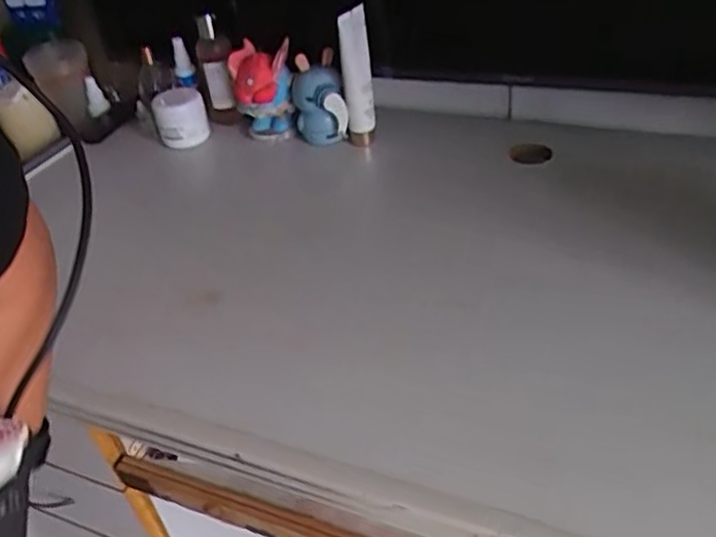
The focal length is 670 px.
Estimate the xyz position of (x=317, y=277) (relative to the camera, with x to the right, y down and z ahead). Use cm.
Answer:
(-5.2, 1.2, 84.8)

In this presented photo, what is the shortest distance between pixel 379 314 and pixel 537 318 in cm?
23.5

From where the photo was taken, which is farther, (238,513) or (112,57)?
(112,57)

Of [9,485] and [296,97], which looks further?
[296,97]

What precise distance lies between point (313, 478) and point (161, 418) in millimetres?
142

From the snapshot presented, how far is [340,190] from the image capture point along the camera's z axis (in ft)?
2.73

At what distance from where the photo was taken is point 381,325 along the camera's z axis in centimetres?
78.7

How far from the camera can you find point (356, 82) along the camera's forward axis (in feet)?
2.44

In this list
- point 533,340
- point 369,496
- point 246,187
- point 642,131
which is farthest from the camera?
point 246,187

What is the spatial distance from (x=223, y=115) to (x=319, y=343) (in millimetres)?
327

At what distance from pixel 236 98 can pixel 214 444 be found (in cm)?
47.7

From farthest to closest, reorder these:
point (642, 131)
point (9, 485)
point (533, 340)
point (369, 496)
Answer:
point (642, 131), point (533, 340), point (369, 496), point (9, 485)

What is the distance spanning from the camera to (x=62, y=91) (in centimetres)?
95.4

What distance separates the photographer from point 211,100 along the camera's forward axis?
0.88 meters

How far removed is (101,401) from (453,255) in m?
0.41

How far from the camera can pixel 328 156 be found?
2.702ft

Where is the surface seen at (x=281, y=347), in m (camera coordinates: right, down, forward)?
(-0.100, 0.103, 0.873)

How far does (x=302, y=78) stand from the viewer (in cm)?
79.5

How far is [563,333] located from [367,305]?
10.55 inches

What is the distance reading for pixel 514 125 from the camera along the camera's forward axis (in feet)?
2.81

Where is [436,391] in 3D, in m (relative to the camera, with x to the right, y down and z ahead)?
(0.086, 0.135, 0.735)

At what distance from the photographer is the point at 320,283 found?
84.7 cm

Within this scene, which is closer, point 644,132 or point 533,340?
point 533,340
